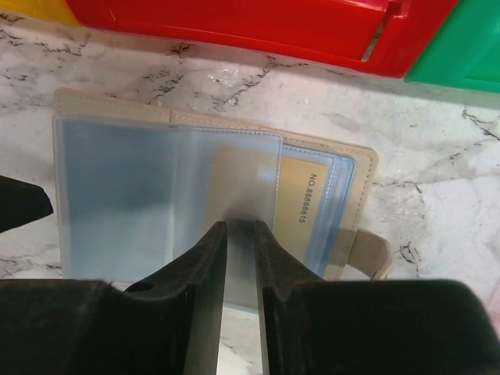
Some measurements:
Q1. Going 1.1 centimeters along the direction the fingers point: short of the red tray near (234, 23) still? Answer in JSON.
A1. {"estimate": true}

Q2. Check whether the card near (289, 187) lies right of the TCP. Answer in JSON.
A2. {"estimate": true}

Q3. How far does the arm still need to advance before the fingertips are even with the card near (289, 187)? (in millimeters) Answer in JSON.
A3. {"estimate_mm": 16}

